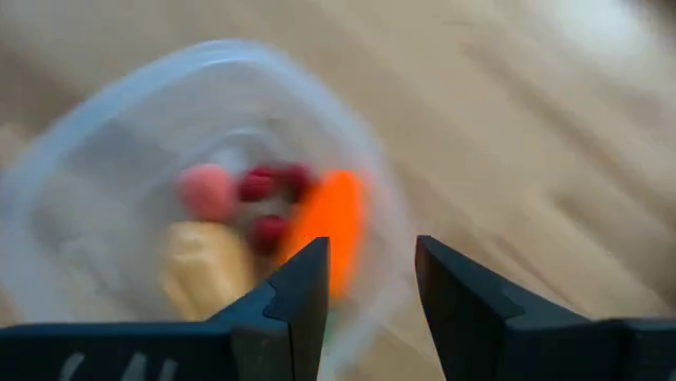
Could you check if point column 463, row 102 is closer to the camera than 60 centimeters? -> yes
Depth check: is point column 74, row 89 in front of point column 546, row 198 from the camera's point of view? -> yes
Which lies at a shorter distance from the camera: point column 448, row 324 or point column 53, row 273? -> Going with point column 448, row 324.
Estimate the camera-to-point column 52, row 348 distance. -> Estimated at 3.6 centimeters.
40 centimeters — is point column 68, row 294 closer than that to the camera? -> yes
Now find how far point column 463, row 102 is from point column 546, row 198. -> That's roughly 9.1 centimeters.
